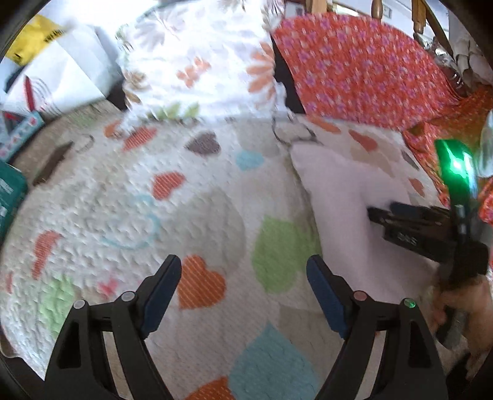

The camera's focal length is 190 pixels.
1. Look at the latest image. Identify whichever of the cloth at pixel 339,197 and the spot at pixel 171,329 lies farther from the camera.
cloth at pixel 339,197
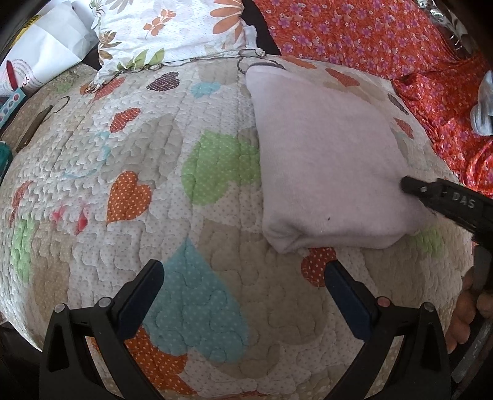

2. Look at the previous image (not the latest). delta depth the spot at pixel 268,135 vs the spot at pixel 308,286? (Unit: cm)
19.3
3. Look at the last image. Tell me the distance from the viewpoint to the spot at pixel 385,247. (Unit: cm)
14.3
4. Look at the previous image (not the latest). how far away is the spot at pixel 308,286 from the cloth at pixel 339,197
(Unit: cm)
11.0
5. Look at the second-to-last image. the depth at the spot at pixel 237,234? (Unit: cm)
22.6
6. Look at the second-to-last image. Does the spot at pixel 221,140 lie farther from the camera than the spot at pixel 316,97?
no
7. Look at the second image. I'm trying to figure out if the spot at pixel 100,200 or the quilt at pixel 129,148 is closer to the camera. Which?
spot at pixel 100,200
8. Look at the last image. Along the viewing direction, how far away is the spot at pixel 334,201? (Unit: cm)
11.4
